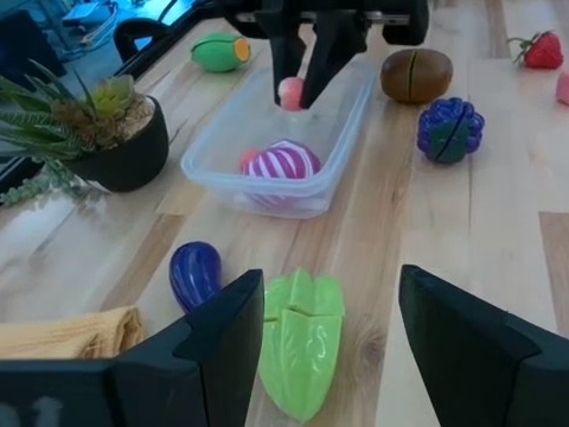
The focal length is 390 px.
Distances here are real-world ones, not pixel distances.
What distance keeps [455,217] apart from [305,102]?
15.4cm

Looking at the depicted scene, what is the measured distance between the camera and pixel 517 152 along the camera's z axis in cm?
30.1

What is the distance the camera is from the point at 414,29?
1.008ft

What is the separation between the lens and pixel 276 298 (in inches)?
8.36

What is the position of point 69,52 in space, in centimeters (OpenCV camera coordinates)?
(-197.4, -147.5, 356.3)

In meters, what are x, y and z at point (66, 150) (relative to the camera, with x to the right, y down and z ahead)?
(-0.173, -0.050, 0.309)

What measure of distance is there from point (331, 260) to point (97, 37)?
414.7 centimetres

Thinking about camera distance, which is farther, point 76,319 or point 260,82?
point 260,82

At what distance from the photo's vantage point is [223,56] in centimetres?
49.9

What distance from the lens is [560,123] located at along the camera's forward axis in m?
0.314

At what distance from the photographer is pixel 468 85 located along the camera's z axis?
38.2 centimetres

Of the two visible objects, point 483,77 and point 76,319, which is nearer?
point 76,319

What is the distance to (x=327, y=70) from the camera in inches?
12.83

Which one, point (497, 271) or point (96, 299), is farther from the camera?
point (96, 299)

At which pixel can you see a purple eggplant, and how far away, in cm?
(196,272), 24.8 cm

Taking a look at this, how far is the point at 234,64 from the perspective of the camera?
1.659 feet

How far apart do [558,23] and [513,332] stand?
518 mm

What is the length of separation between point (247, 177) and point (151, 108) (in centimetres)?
14.9
